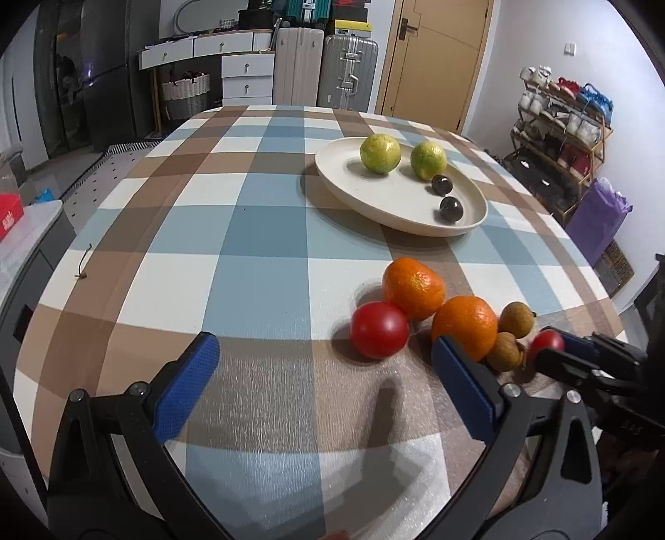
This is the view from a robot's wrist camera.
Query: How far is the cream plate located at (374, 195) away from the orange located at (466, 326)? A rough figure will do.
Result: Looks like 0.17m.
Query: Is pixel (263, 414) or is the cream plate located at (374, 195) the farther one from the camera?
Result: Farther: the cream plate located at (374, 195)
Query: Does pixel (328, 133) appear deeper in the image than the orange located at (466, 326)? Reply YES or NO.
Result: YES
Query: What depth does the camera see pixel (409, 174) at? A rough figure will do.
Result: 0.30m, roughly.
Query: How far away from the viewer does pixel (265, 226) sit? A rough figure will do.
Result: Its depth is about 0.21m.
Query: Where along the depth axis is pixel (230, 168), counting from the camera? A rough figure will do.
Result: 0.27m.
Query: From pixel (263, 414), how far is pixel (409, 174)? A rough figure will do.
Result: Straight line: 0.30m.
